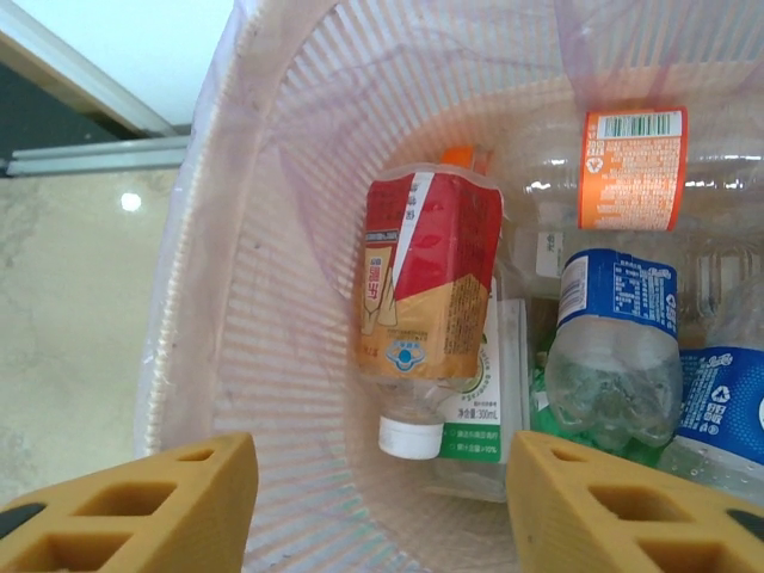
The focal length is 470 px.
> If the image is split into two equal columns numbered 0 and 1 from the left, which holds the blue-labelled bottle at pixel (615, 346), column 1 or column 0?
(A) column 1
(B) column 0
(A)
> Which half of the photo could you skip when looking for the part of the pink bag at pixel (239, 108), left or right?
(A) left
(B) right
(B)
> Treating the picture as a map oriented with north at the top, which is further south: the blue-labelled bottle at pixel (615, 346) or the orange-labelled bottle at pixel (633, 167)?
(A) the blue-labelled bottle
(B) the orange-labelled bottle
(A)
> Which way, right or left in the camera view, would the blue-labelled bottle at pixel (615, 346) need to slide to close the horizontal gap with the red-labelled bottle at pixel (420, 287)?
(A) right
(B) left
(B)
